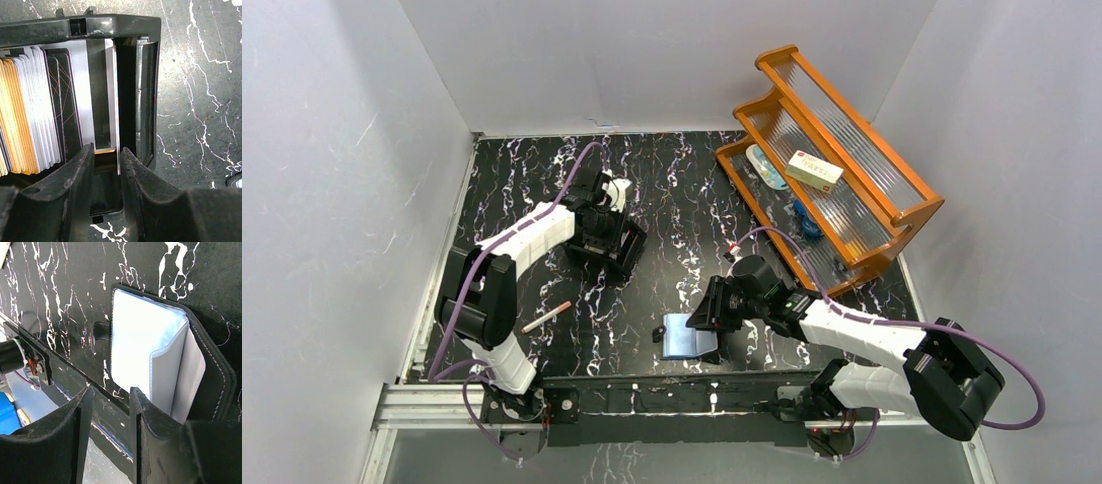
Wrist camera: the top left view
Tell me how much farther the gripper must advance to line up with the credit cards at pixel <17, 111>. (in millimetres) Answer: 16 millimetres
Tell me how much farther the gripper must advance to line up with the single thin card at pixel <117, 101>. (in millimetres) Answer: 25 millimetres
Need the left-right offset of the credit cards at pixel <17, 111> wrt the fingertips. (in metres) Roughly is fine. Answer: left by 0.06 metres
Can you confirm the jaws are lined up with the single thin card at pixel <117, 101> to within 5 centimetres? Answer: yes
